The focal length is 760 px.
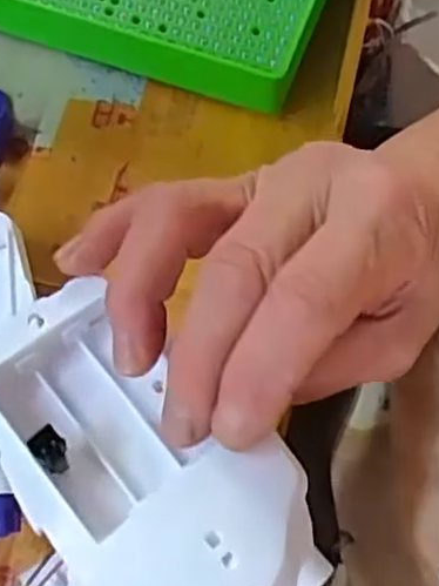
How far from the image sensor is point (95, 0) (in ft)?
1.19

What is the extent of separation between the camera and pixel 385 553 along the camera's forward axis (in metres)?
0.27

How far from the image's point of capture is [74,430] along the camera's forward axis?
0.726ft

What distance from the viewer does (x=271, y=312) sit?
187 millimetres

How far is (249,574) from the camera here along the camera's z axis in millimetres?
190

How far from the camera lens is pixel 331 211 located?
0.664ft

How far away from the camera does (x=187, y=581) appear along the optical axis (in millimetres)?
187

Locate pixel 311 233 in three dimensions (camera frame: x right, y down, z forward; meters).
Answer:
(0.025, -0.016, 0.201)

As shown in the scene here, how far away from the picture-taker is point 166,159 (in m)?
0.35

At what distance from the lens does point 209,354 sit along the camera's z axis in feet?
0.64
